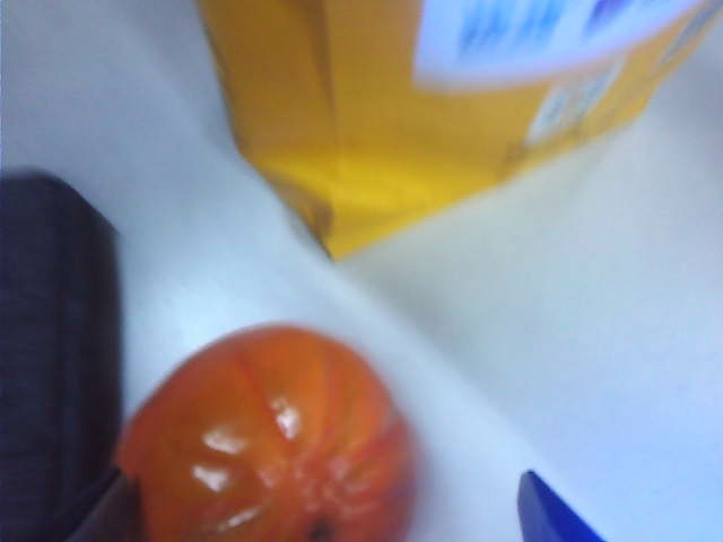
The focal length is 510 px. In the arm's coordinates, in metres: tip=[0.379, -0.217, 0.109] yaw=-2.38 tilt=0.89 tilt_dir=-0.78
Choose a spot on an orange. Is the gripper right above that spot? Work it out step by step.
Orange: at (266, 440)
Where the gripper would land: (330, 478)
Gap right in the picture ≈ -0.014 m
Gap up in the picture ≈ 0.007 m
Picture right, in the arm's axes = (cos(yaw), sin(yaw)) = (cos(-2.38), sin(-2.38)) = (-0.724, -0.690)
Picture up, in the arm's axes = (-sin(yaw), cos(yaw)) = (0.690, -0.724)
Move = gap right × picture right + gap up × picture up = -0.014 × (-0.724, -0.690) + 0.007 × (0.690, -0.724) = (0.015, 0.005) m
New position = tip + move = (0.379, -0.217) + (0.015, 0.005) = (0.394, -0.212) m
Length of the move = √(0.015² + 0.005²) = 0.016 m
Lined up (within 0.02 m)? 0.016 < 0.02, so yes
